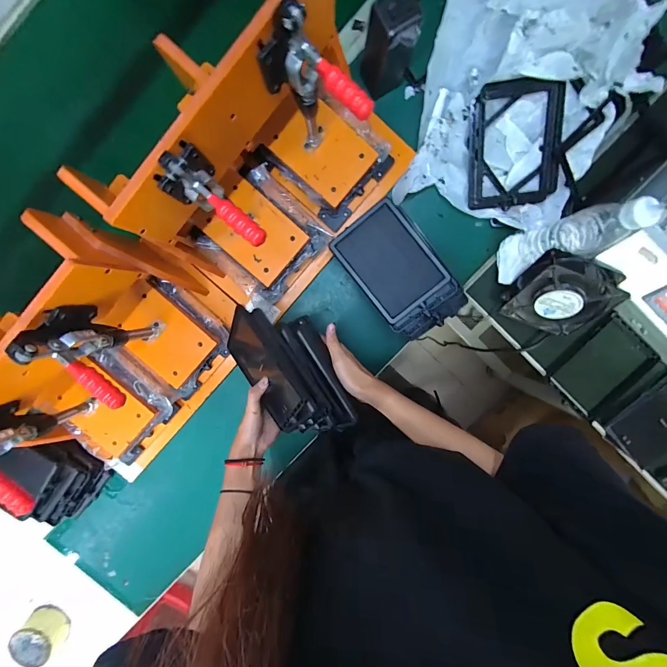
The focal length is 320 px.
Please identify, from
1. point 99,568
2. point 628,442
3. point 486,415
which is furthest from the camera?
point 486,415

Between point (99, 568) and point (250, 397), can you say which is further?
point (99, 568)

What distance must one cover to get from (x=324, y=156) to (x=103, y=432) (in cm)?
57.6

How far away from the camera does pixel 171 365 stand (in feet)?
1.712

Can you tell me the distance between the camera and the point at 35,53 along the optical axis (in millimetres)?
561

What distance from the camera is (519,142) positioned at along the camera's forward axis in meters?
0.502

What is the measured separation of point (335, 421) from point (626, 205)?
43.6cm

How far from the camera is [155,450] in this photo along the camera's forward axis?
0.586 meters

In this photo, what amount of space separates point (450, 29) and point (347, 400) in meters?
0.567

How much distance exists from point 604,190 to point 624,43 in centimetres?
20.4

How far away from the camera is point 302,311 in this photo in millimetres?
568

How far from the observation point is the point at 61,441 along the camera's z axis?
53.8 cm

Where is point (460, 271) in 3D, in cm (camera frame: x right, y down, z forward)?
(23.0, -11.2, 57.8)

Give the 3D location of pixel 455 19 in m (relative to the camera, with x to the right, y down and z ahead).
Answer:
(0.179, -0.461, 0.469)

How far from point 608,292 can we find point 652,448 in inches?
12.99

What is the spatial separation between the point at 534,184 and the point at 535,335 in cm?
25.0

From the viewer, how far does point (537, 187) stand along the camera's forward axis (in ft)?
1.690

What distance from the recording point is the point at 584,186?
0.541 m

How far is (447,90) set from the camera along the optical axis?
1.699 ft

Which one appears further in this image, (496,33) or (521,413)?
(521,413)

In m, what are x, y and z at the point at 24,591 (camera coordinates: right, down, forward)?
(-0.928, 0.775, 0.963)

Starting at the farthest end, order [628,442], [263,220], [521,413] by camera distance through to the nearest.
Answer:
[521,413] → [628,442] → [263,220]

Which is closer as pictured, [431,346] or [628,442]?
[628,442]
